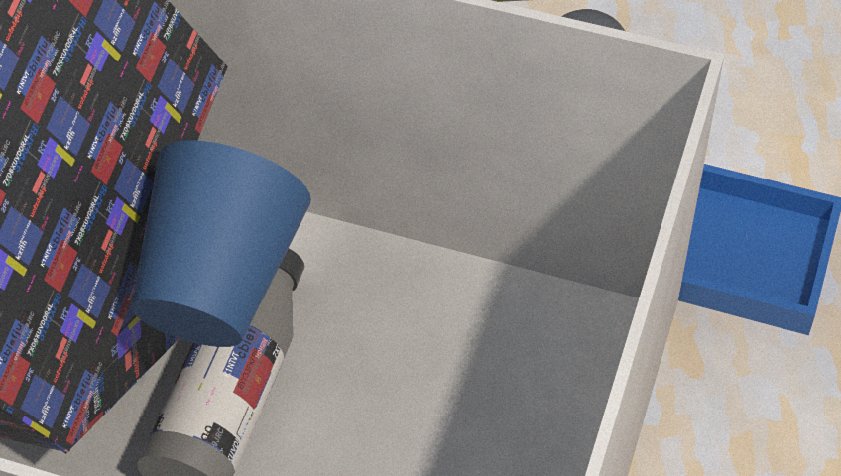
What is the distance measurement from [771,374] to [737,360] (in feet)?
0.066

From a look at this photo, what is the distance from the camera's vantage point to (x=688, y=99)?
82.7 cm

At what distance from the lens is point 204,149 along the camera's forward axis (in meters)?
0.789

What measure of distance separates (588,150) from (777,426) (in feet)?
0.628

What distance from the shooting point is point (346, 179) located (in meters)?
0.979

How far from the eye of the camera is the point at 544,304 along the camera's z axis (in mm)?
980

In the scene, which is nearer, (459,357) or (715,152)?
(459,357)

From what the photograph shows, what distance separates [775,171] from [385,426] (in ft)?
0.956

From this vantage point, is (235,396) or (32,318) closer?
(32,318)

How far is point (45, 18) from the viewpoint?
0.752 m

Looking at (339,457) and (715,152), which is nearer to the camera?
(339,457)

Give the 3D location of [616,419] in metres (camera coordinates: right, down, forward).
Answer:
(0.080, 0.075, 0.699)

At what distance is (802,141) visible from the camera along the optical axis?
1045 mm

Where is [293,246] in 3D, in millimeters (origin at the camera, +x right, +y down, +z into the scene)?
(-75, 5, 1007)

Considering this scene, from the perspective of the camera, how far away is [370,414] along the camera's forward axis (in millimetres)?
942

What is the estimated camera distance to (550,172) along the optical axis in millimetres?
910

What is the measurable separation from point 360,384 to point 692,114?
0.817ft
